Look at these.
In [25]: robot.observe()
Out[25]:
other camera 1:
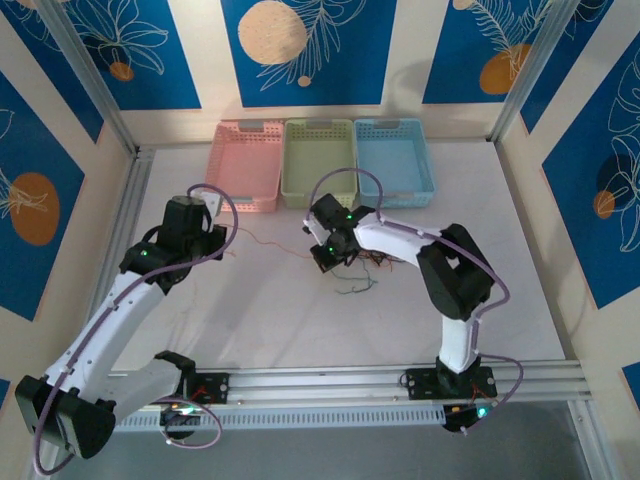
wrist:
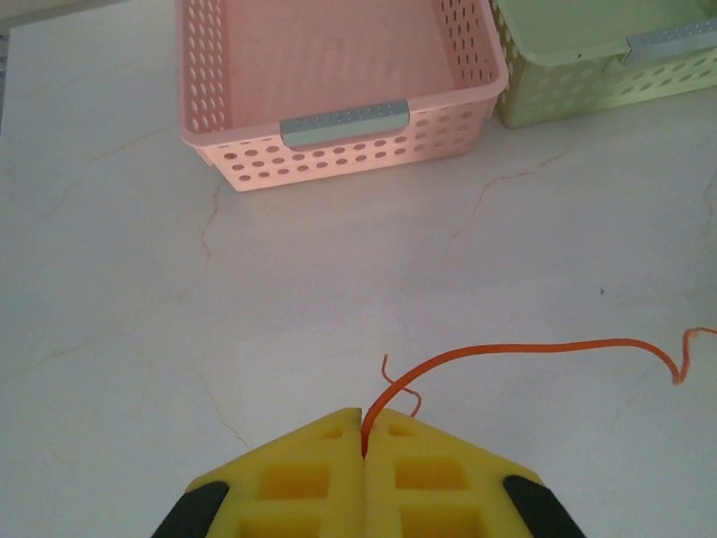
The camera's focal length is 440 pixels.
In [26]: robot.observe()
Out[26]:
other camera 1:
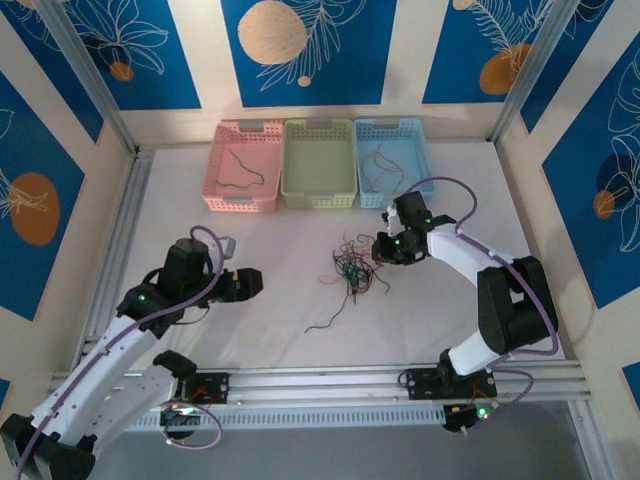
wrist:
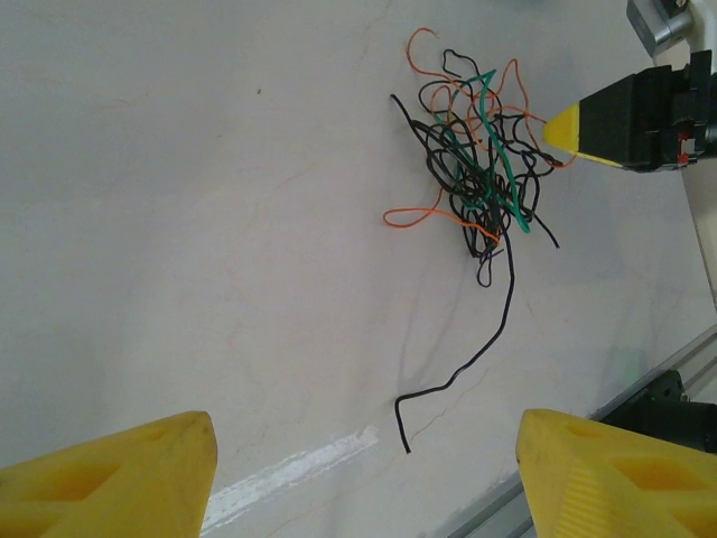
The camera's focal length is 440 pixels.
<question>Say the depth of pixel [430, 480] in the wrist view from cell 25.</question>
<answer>Pixel [430, 480] in the wrist view from cell 25 is at a depth of 7.3 centimetres.</answer>
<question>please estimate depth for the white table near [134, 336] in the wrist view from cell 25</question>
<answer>The z-distance from the camera to the white table near [134, 336] in the wrist view from cell 25 is 32.1 centimetres.</answer>
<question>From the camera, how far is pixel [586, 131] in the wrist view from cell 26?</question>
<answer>The depth of pixel [586, 131] in the wrist view from cell 26 is 31.2 centimetres.</answer>
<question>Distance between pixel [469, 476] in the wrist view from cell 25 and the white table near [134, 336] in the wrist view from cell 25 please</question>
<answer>Between pixel [469, 476] in the wrist view from cell 25 and the white table near [134, 336] in the wrist view from cell 25, the distance is 31.5 centimetres.</answer>
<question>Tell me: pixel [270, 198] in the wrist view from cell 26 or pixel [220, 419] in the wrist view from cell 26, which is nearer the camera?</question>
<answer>In the depth comparison of pixel [270, 198] in the wrist view from cell 26 and pixel [220, 419] in the wrist view from cell 26, the closer one is pixel [220, 419] in the wrist view from cell 26.</answer>
